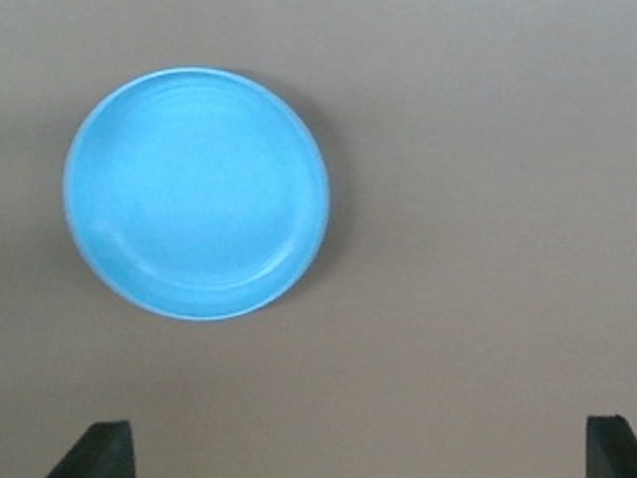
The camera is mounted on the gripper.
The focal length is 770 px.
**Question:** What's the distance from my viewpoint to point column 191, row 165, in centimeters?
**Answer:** 60.7 centimeters

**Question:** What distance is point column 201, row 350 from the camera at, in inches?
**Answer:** 26.0 inches

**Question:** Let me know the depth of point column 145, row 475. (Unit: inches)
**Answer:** 27.6 inches

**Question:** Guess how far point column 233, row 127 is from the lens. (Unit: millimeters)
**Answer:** 594 millimeters

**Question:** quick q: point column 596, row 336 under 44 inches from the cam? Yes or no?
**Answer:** Yes

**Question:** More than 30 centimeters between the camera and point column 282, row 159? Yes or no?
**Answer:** Yes

